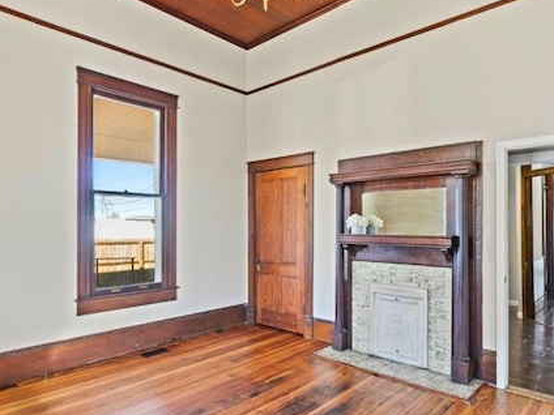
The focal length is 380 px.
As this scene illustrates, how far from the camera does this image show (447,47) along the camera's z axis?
3945mm

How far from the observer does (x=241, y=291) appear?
5678 millimetres

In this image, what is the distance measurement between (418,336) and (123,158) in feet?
13.0

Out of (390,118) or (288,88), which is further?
(288,88)

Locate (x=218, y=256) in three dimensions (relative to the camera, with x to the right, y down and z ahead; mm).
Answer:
(-846, 718, 5438)

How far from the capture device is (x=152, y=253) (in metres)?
4.82

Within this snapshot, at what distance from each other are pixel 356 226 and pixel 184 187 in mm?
2334

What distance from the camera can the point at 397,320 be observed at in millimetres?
4030

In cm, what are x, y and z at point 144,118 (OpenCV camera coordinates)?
(-172, -115, 492)

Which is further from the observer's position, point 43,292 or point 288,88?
point 288,88

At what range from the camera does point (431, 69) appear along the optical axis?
404 centimetres

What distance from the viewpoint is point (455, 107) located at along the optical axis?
3.86 m

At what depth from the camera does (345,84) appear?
15.6 feet

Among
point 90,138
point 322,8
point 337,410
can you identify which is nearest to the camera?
point 337,410

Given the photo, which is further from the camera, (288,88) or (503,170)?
(288,88)

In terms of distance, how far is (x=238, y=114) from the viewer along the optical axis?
19.1 feet

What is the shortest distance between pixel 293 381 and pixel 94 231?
2.68 m

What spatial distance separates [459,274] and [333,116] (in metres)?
2.41

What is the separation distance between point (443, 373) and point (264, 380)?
176cm

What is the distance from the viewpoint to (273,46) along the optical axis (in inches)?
220

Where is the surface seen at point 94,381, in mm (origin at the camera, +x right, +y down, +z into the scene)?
(-1748, 1675, 3510)

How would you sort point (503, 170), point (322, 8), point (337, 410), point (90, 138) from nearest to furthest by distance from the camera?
point (337, 410)
point (503, 170)
point (90, 138)
point (322, 8)

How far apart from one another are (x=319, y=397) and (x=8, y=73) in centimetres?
415
